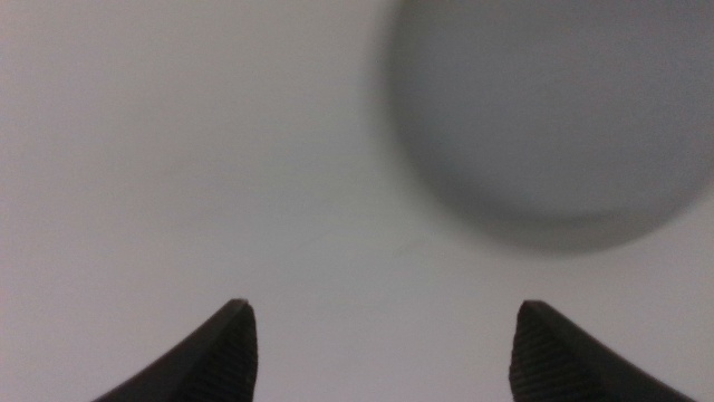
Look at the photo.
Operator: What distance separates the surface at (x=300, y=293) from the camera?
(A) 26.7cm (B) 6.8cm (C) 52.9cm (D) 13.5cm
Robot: A
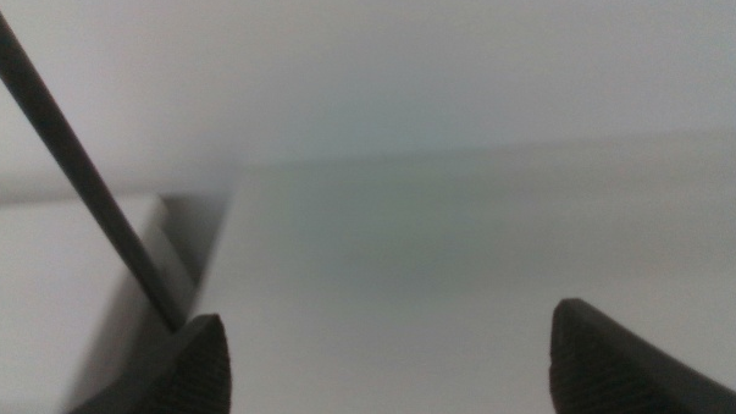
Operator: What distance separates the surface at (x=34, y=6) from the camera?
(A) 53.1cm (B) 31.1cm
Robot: A
